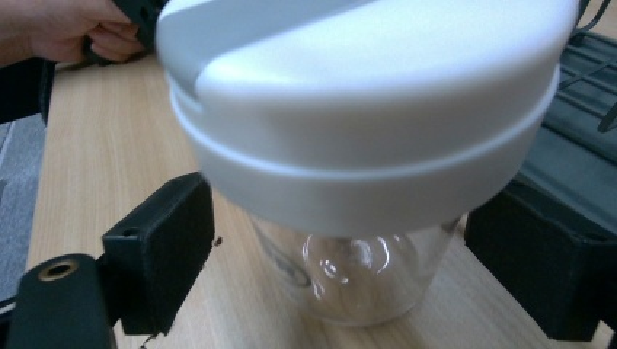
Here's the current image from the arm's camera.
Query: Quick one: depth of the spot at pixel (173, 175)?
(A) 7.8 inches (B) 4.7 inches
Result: A
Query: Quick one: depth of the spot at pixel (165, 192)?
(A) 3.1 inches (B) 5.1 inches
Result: A
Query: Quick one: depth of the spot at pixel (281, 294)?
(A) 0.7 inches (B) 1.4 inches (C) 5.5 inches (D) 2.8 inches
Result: C
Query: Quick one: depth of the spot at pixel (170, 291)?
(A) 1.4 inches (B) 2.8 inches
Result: B
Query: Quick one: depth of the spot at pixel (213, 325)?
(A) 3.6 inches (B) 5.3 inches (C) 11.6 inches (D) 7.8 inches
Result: B
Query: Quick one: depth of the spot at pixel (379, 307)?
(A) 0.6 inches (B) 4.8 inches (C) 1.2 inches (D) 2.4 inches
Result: B
